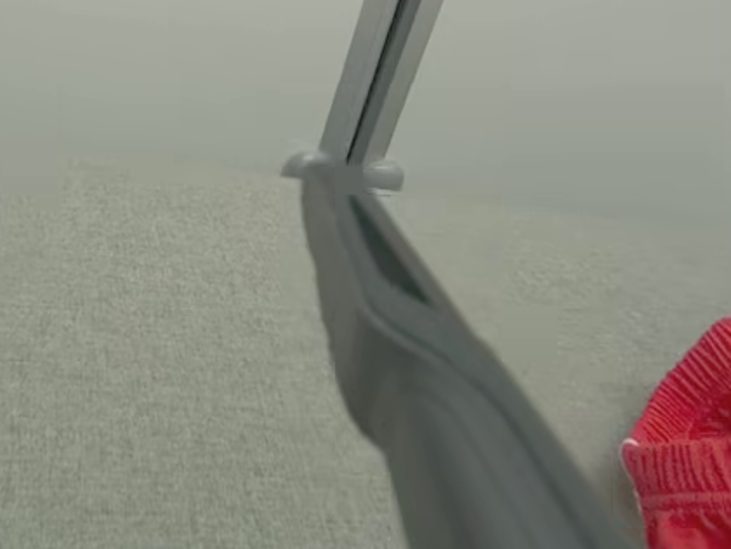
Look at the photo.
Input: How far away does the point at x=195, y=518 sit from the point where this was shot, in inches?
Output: That's 9.7 inches.
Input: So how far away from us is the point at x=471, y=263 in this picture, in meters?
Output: Estimated at 0.419 meters.
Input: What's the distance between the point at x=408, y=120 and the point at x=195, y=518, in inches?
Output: They're about 22.3 inches apart.
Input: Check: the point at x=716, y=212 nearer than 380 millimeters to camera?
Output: no
